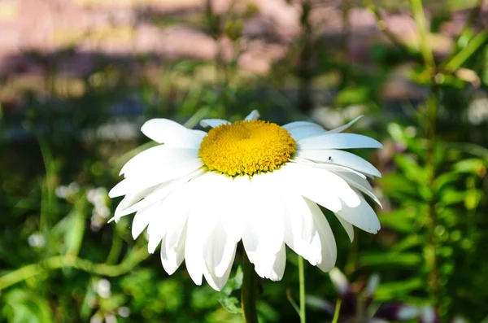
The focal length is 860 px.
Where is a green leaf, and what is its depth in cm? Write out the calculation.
Location: (390, 259)
Endpoints: (359, 259), (421, 259)
Apparent size = 421 - 359 = 62 px
Real size: about 2.7 cm
Depth = focal length * real size / apparent size = 860 * 2.7 / 62 = 37.5 cm
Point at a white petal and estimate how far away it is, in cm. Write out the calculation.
Location: (200, 224)
Endpoints: (195, 283), (206, 172)
Apparent size = sqrt((206 - 195)^2 + (283 - 172)^2) = 112 px
Real size: about 2.8 cm
Depth = focal length * real size / apparent size = 860 * 2.8 / 112 = 21.5 cm
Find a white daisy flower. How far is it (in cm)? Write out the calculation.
Location: (246, 194)
Endpoints: (111, 196), (370, 186)
Apparent size = sqrt((370 - 111)^2 + (196 - 186)^2) = 259 px
Real size: about 6.8 cm
Depth = focal length * real size / apparent size = 860 * 6.8 / 259 = 22.6 cm
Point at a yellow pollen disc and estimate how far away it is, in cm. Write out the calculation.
Location: (246, 147)
Endpoints: (198, 151), (295, 144)
Apparent size = sqrt((295 - 198)^2 + (151 - 144)^2) = 97 px
Real size: about 2.7 cm
Depth = focal length * real size / apparent size = 860 * 2.7 / 97 = 23.9 cm
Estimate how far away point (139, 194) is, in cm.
24.2
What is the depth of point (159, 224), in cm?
22.2
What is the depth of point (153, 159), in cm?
24.6
